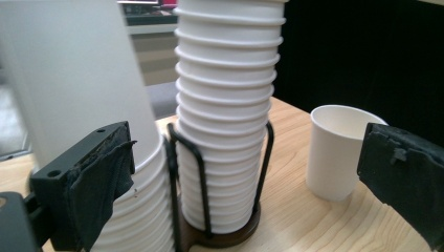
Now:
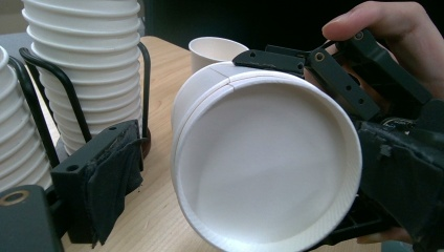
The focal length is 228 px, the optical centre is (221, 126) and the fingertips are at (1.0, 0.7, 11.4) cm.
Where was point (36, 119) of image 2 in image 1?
[172, 192]
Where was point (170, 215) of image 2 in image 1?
out of view
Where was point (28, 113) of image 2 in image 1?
[167, 188]
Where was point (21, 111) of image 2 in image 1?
[163, 186]
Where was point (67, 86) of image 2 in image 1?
[199, 161]
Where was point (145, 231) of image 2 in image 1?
out of view
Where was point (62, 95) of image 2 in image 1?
[194, 168]
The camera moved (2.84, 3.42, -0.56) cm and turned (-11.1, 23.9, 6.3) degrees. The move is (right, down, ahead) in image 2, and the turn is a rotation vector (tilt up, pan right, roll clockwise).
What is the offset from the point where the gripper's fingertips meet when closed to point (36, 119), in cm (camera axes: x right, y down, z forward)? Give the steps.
In image 1: (172, 192)
Lens distortion: small
Without the rotation = (172, 192) rotated by (11.1, -23.9, -6.3) degrees = (67, 165)
Parallax in y = 165 − 119 = 46 px
Pixels from centre = 165 − 126 = 39 px
Depth = (focal length × move down − pixels from centre × move ahead) ÷ parallax = (228 × 3.42 − 39 × (-0.56)) ÷ 46 = (779.76 − (-21.84)) ÷ 46 = 801.6 ÷ 46 = 17.4 cm
Right of the camera ≈ -14.3 cm
Down from the camera ≈ -0.5 cm
Offset = (right, down, depth) − fingertips = (-14.3, -0.5, 17.4) − (1.0, 0.7, 11.4) = (-15.3, -1.2, 6.0) cm
Between the fingers? no
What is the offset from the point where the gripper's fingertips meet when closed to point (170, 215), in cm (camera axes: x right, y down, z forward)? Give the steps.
In image 1: out of view, so can't triangulate
Estimated depth ≈ 23.1 cm
Right of the camera ≈ -5.3 cm
Down from the camera ≈ 9.1 cm
Offset = (right, down, depth) − fingertips = (-5.3, 9.1, 23.1) − (1.0, 0.7, 11.4) = (-6.3, 8.4, 11.7) cm
Between the fingers? no
